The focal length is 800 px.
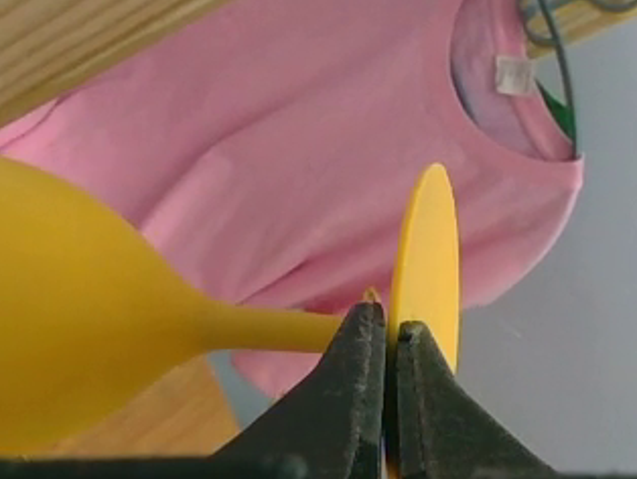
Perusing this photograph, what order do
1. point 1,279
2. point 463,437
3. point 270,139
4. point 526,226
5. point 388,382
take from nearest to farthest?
1. point 463,437
2. point 388,382
3. point 1,279
4. point 526,226
5. point 270,139

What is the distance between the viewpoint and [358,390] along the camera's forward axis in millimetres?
101

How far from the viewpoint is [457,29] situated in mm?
657

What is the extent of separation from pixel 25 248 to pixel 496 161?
0.54m

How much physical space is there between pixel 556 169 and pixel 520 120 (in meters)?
0.06

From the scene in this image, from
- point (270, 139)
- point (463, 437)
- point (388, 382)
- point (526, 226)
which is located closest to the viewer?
point (463, 437)

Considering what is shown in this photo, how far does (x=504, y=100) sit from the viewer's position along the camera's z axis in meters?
0.65

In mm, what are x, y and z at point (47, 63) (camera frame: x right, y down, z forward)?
(-95, -62, 288)

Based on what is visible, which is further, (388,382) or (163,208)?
(163,208)

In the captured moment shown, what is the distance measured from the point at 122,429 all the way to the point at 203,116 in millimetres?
297

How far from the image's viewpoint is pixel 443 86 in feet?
2.15

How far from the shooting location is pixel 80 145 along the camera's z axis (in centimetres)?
74.3

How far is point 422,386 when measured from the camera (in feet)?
0.34

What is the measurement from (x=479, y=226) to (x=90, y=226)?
20.92 inches

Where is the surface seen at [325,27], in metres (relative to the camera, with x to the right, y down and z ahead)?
(0.007, -0.185, 0.691)

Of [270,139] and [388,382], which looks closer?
[388,382]

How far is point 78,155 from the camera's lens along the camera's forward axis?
741 mm

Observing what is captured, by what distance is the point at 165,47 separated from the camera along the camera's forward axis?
735mm

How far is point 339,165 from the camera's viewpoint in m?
0.68

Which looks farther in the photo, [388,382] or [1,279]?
[1,279]

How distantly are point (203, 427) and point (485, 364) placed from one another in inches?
12.18

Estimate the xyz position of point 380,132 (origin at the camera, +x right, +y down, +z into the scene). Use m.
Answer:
(0.054, -0.091, 0.671)

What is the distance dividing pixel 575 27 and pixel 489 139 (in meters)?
0.13
